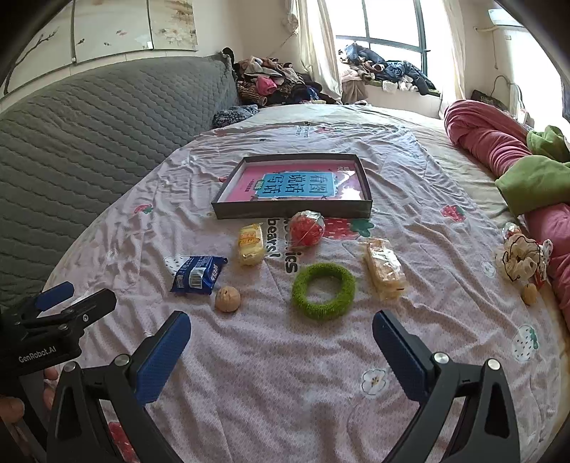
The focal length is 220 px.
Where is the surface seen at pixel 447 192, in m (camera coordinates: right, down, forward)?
(0.399, -0.138, 0.407)

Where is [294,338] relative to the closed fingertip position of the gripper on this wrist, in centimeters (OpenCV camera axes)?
(1.1, 5.8, 8.8)

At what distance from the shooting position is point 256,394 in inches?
6.94

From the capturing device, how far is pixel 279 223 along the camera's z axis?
389mm

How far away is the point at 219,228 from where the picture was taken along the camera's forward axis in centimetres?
39.6

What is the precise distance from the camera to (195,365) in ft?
0.65

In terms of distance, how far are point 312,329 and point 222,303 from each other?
0.11m

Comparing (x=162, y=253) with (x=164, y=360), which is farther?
(x=162, y=253)

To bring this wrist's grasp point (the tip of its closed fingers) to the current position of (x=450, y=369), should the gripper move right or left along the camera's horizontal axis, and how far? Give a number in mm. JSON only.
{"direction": "right", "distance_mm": 60}

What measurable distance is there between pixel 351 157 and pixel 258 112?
1.20 m

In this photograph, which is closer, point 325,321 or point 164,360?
point 164,360

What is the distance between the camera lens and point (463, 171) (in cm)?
49.3

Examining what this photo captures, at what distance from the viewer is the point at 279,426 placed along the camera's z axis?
6.00 inches

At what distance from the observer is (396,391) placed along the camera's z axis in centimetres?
15.9

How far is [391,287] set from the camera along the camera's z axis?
0.23 meters

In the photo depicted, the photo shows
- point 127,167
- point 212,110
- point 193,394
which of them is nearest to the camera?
point 193,394

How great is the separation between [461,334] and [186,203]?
1.875 ft

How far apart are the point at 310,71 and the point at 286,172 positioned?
2.31m

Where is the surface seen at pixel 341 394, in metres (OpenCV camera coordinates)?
(0.055, 0.136, 0.167)

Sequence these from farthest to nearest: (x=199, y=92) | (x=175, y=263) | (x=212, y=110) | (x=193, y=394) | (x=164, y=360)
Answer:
1. (x=212, y=110)
2. (x=199, y=92)
3. (x=175, y=263)
4. (x=193, y=394)
5. (x=164, y=360)

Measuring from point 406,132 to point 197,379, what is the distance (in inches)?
40.00

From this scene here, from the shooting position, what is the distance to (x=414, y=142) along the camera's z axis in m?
0.63

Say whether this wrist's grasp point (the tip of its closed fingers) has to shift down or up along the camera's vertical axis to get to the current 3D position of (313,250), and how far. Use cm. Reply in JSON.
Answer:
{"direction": "up", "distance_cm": 3.4}

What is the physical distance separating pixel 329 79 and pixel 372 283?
2545 mm

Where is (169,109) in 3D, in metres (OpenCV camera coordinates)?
(-0.567, -0.696, 0.814)

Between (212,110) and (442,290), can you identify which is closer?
(442,290)

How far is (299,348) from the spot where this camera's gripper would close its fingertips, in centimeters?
10.4
